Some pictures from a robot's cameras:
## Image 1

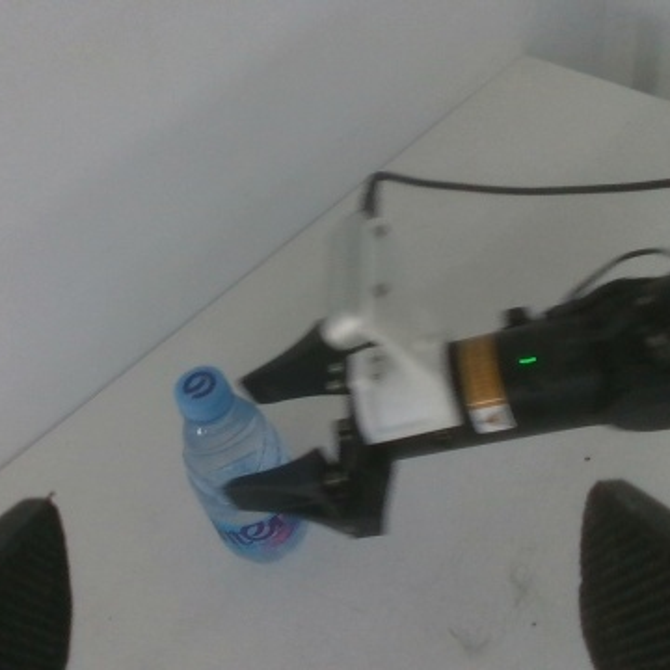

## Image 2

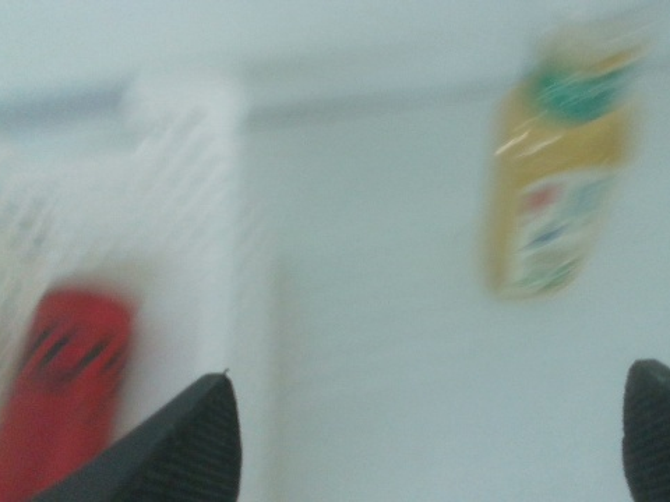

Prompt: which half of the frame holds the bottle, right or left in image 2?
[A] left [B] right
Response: [B] right

